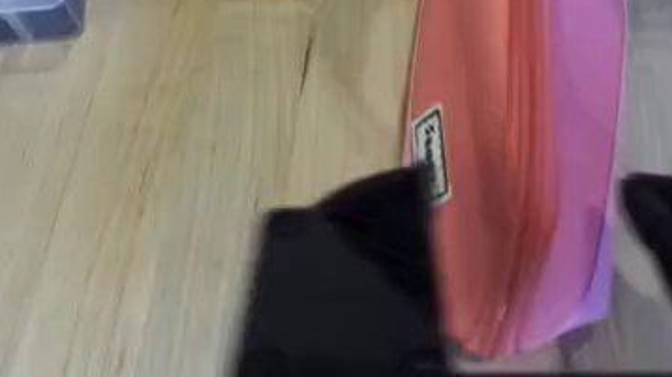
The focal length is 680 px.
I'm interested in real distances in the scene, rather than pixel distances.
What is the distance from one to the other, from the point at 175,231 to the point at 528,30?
0.16 meters

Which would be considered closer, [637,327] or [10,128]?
[637,327]

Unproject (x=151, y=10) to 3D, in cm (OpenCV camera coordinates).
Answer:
(-8.8, -8.6, 32.8)

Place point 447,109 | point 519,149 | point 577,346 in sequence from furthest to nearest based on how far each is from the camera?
point 577,346
point 447,109
point 519,149

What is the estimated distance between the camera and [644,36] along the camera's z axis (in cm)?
31.1

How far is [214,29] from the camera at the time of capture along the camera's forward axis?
322mm

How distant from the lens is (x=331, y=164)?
29.3 cm

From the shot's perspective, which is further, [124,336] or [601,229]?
[124,336]

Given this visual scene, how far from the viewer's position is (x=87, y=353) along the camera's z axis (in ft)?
0.88

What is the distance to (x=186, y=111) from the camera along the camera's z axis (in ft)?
1.00

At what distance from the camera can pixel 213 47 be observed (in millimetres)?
319

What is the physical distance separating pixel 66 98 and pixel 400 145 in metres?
0.15

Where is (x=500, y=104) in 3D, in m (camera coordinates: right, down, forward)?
(0.052, -0.026, 0.210)

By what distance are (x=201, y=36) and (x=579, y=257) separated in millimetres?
199

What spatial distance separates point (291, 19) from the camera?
323 millimetres

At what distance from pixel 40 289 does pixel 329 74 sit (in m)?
0.15

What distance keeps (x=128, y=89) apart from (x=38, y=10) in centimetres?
4.9

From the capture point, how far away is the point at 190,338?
0.27 metres

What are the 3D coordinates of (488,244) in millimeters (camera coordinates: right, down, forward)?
(48, 17, 212)

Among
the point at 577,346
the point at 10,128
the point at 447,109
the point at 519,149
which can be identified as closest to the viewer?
the point at 519,149

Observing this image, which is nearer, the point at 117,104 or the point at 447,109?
the point at 447,109

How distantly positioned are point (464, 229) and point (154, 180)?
14.0 cm

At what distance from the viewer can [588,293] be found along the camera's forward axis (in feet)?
0.76
